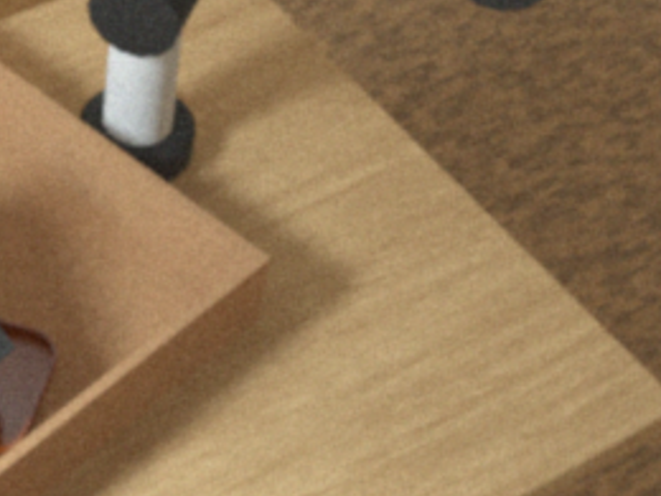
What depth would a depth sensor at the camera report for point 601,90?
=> Approximately 2.74 meters.
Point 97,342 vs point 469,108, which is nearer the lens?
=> Point 97,342 is in front.
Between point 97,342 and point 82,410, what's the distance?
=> They're about 0.14 meters apart.
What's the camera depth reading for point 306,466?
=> 1.35 meters from the camera.
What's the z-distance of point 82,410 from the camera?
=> Roughly 1.26 meters.
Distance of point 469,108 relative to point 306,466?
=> Close to 1.39 meters.
